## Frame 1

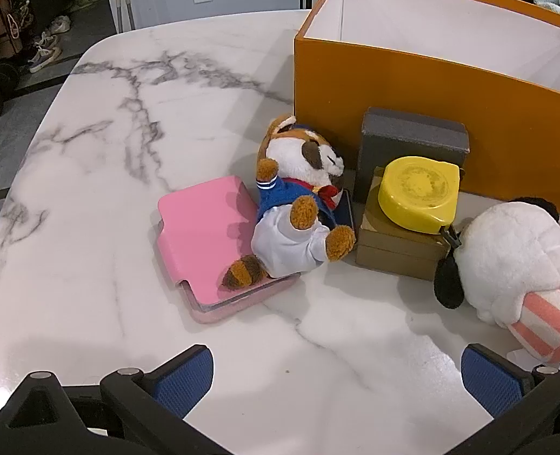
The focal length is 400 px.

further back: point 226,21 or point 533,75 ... point 226,21
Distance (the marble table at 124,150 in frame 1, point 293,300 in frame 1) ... 0.232 meters
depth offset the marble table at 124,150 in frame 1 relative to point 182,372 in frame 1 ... 0.257 meters
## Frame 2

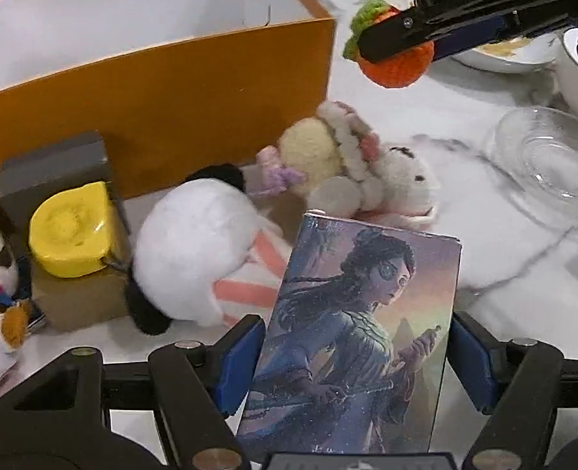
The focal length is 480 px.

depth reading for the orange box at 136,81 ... 0.267 meters
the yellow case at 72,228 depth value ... 0.244 meters
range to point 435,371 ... 0.116 meters
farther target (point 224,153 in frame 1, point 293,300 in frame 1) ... point 224,153 in frame 1
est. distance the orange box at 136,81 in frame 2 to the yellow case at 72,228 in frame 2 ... 0.094 meters
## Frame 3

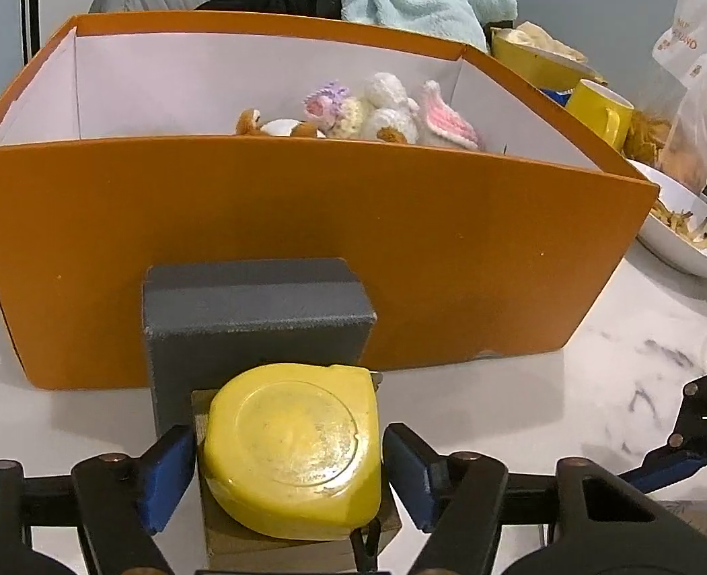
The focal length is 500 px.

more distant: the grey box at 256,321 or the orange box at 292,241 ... the orange box
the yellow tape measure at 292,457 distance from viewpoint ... 0.121 meters
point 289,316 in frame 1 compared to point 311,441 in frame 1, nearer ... point 311,441 in frame 1
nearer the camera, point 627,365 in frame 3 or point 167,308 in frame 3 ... point 167,308 in frame 3
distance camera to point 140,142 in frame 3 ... 0.132 meters
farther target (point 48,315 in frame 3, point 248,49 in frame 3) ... point 248,49 in frame 3
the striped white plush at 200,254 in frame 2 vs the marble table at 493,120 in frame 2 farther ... the marble table
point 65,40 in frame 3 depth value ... 0.240 meters
